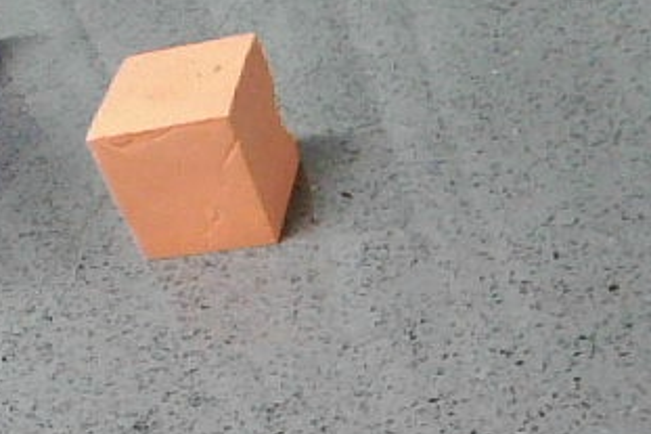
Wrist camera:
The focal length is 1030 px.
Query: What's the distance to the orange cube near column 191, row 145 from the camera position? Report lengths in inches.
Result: 15.3
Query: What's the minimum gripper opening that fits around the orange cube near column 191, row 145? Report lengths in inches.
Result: 3.1
